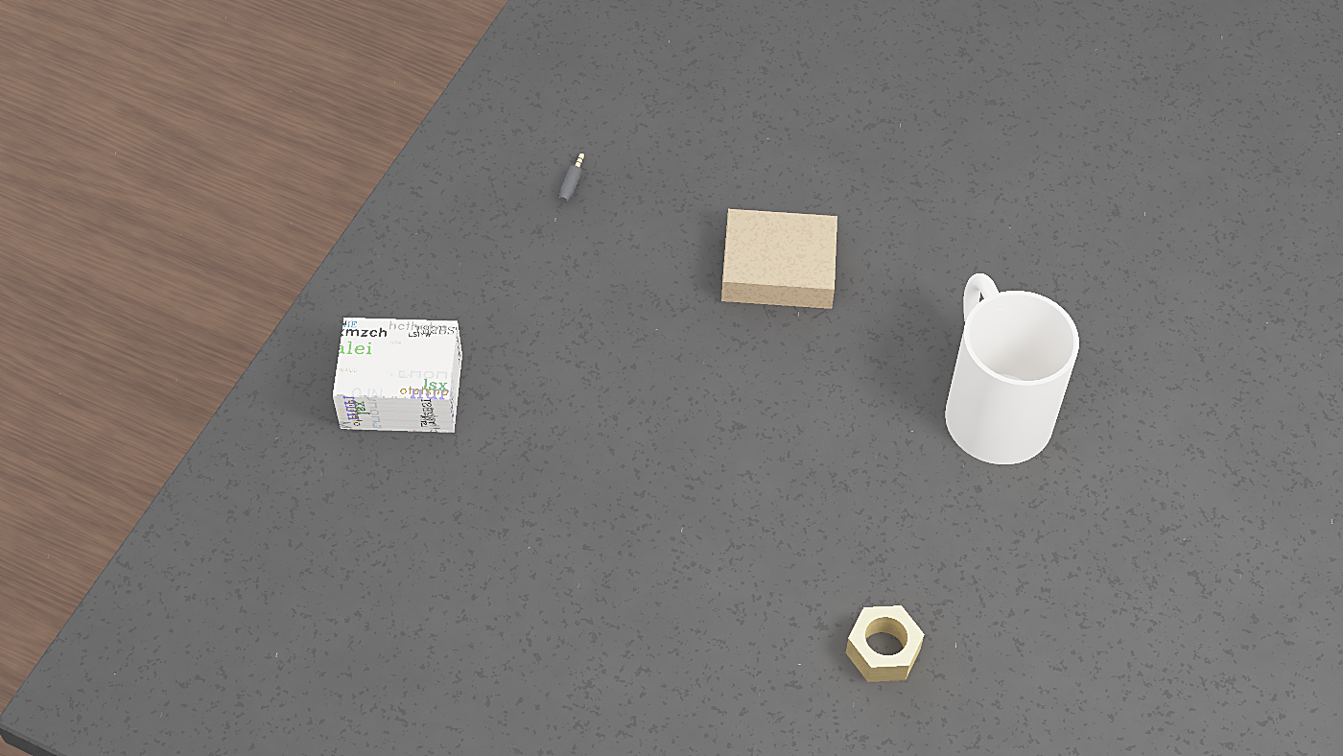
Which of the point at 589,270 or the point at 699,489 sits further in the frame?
the point at 589,270

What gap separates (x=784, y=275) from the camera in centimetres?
131.8

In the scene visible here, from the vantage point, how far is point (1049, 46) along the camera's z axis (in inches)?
57.53

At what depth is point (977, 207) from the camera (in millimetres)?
1380

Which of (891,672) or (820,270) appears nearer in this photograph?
(891,672)

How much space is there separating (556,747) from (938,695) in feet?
0.736

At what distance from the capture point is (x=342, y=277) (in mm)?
1342

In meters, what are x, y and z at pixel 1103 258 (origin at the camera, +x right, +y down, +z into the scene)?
(0.290, -0.080, 1.357)

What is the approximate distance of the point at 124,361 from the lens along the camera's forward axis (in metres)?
2.214

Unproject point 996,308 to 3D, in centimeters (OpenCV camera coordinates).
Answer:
(19.8, -4.2, 123.6)

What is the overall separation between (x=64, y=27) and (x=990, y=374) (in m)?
1.645

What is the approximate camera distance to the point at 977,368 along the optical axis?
120.3cm

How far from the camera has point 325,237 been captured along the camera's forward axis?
231.0 cm

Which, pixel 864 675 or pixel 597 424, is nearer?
pixel 864 675

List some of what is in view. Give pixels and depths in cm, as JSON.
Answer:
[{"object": "mug", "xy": [1015, 352], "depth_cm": 127.8}, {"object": "box", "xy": [398, 374], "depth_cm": 125.3}]

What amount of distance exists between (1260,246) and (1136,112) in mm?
136

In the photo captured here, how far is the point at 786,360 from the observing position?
51.56 inches

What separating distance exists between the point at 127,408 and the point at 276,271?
23.1 cm
